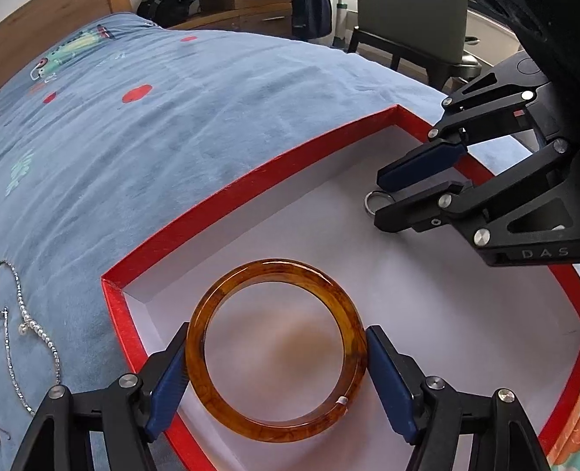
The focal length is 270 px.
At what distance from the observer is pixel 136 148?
7.86 inches

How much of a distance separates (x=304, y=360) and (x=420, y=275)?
79 mm

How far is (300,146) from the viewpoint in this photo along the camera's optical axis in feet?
0.445

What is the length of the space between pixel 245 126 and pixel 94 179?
138 mm

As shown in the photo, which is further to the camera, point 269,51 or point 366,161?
point 269,51

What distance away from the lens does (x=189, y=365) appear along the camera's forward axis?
8.5 centimetres

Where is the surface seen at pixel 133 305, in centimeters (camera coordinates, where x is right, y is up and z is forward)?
(-8.0, -3.5, 11.7)

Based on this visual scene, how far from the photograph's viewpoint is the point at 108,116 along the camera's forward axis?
249mm

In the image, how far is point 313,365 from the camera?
4.44 inches

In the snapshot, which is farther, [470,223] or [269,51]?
[269,51]

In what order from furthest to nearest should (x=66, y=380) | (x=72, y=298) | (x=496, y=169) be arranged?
1. (x=496, y=169)
2. (x=72, y=298)
3. (x=66, y=380)

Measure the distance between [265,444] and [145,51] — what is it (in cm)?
68.0

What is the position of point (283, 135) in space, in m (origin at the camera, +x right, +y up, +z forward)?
(-0.004, 0.078, 0.197)

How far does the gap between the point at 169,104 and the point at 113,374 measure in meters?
0.255

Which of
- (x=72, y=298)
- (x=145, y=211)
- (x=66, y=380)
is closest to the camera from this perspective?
(x=66, y=380)

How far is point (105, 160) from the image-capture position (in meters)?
0.195

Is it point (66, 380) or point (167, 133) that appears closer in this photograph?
point (66, 380)

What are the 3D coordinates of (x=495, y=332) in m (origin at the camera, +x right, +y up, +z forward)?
(0.123, -0.054, 0.116)

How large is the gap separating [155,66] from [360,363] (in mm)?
483

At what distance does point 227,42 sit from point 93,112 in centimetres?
26.6

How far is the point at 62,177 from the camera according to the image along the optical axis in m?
0.189

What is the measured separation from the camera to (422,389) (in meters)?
0.066

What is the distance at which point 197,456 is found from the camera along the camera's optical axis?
0.232 ft
